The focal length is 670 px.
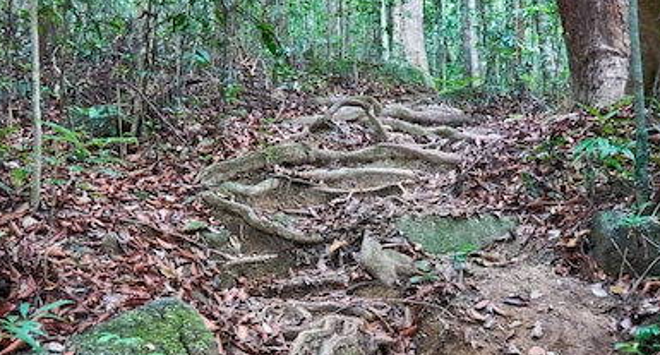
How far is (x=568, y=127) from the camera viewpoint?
5577mm

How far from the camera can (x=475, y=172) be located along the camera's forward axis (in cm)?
597

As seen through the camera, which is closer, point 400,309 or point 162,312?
point 162,312

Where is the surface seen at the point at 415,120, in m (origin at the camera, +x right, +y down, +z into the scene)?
(1.12, -0.74, 8.79)

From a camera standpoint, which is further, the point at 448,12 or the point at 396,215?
the point at 448,12

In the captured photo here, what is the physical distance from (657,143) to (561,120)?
41.5 inches

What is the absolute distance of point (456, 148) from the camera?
7498mm

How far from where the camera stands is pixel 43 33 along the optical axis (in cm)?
748

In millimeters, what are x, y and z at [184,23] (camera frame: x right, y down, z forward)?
(-1434, -1514, 6577)

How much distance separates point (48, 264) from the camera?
358 cm

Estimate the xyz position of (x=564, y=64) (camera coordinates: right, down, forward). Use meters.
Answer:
(5.13, -2.46, 14.74)

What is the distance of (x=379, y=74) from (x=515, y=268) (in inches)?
290

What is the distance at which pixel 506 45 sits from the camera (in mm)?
10857

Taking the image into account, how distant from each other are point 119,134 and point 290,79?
3.44 m

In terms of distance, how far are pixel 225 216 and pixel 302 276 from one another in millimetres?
913

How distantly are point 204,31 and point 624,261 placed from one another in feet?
16.8

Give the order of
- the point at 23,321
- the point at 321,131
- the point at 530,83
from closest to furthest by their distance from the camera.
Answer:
1. the point at 23,321
2. the point at 321,131
3. the point at 530,83

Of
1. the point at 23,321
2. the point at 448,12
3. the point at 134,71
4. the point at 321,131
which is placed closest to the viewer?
the point at 23,321

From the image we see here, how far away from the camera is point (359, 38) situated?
15.1 meters

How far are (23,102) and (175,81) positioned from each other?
1.58 meters

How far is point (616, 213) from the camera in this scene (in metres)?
4.19

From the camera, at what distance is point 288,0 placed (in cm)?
1396

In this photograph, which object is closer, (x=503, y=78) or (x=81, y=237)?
(x=81, y=237)
